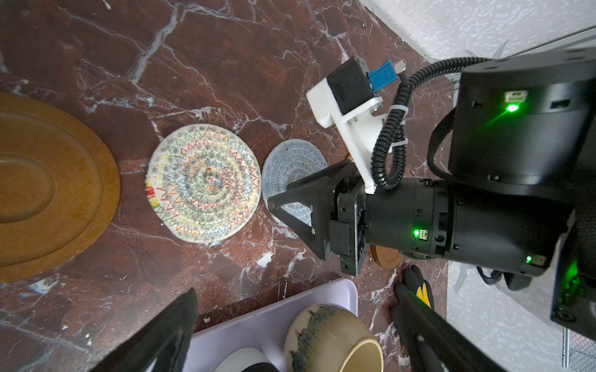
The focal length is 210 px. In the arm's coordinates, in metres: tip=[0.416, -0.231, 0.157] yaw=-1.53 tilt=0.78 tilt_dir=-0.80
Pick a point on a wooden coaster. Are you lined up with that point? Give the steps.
Wooden coaster: pixel (59, 169)
Going straight down, the gripper lands at: (211, 243)
Gap right in the image ≈ -0.102 m
Gap up in the image ≈ 0.062 m
Image right, in the arm's axes = (cos(yaw), sin(yaw)) = (cos(-1.53), sin(-1.53)) = (0.041, -0.999)
Image up, in the arm's axes = (-sin(yaw), cos(yaw)) = (0.999, 0.041)
Move = gap right × image right + gap up × image up = -0.102 × (0.041, -0.999) + 0.062 × (0.999, 0.041) = (0.058, 0.104) m
New position = tip + move = (0.416, -0.231) + (0.058, 0.104) = (0.474, -0.127) m
Distance to move = √(0.058² + 0.104²) = 0.119 m
Lined up (within 0.02 m)? 0.119 ≥ 0.02, so no
